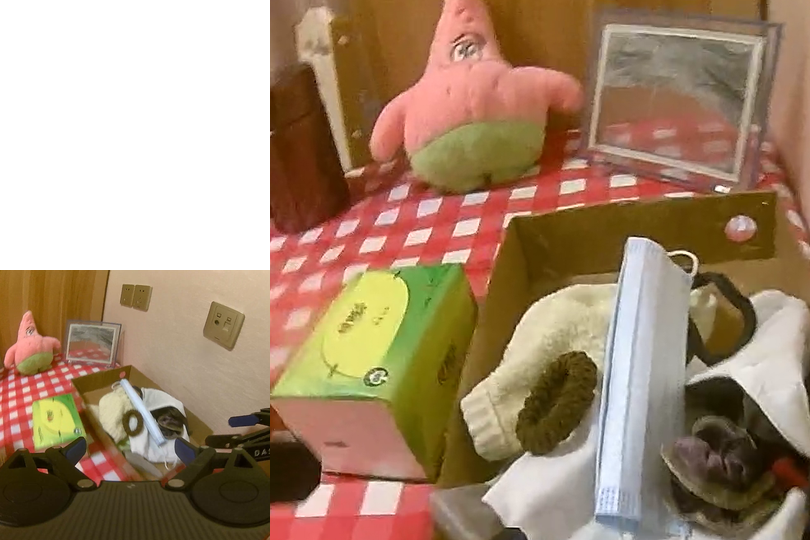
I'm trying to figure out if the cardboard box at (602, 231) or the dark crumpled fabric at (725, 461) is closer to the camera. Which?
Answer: the dark crumpled fabric
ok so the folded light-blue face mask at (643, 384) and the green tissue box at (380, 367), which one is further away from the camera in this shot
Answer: the green tissue box
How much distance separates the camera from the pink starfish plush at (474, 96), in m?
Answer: 0.657 m
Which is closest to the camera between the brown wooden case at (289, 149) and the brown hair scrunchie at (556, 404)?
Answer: the brown hair scrunchie
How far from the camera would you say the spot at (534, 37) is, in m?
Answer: 0.751 m
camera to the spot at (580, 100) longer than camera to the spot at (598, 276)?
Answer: yes
